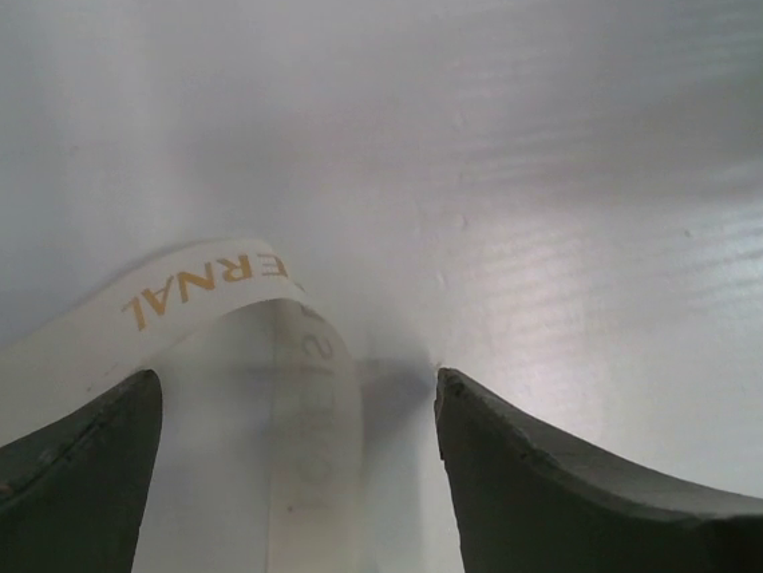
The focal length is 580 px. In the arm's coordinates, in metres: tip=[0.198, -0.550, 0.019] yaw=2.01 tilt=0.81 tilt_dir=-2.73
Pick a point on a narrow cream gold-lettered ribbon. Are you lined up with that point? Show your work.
Narrow cream gold-lettered ribbon: at (38, 382)
Spot straight below the gripper: (296, 381)
Gap right in the image ≈ -0.067 m
Gap up in the image ≈ 0.002 m
Image right, in the arm's axes = (cos(yaw), sin(yaw)) = (cos(2.01), sin(2.01)) = (-0.425, 0.905)
Image up, in the arm's axes = (-sin(yaw), cos(yaw)) = (-0.905, -0.425)
Move = gap right × image right + gap up × image up = -0.067 × (-0.425, 0.905) + 0.002 × (-0.905, -0.425) = (0.027, -0.061) m
Goal = tip + move = (0.198, -0.550) + (0.027, -0.061) = (0.225, -0.611) m
Length of the move = √(0.027² + (-0.061)²) = 0.067 m
Lined up (within 0.02 m)? 0.067 ≥ 0.02, so no
